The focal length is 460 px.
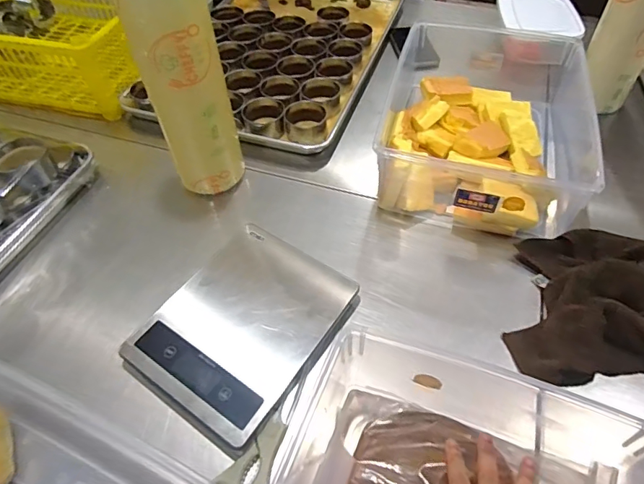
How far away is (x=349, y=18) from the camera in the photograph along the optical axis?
3.209 feet

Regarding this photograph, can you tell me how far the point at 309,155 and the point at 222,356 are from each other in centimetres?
37.8

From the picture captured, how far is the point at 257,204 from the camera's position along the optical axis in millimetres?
702

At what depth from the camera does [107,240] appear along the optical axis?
26.17 inches

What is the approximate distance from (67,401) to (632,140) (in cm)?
89.8

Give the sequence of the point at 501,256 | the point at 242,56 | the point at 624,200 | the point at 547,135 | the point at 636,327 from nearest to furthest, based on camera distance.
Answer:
the point at 636,327
the point at 501,256
the point at 624,200
the point at 547,135
the point at 242,56

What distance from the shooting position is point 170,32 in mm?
498

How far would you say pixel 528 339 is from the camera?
535mm

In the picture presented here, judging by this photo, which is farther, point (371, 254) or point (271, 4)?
point (271, 4)

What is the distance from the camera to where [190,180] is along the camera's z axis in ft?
2.221

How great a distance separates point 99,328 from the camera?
1.911 feet

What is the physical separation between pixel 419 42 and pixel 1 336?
0.758m

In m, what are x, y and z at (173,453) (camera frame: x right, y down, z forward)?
(-0.147, 0.210, 0.490)

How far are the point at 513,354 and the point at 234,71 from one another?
25.69 inches

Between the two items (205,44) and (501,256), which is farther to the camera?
(501,256)

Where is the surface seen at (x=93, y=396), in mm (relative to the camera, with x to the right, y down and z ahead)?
(-243, 163, 521)

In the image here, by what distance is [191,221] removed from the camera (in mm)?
681

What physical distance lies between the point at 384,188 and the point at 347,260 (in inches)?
4.52

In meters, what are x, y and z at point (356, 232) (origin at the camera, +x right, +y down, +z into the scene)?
(0.049, -0.015, 0.645)

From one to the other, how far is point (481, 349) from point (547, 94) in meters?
0.546

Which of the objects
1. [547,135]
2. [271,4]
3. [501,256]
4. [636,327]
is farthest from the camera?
[271,4]

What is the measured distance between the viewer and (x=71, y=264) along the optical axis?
2.103 ft

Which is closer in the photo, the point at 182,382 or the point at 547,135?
the point at 182,382
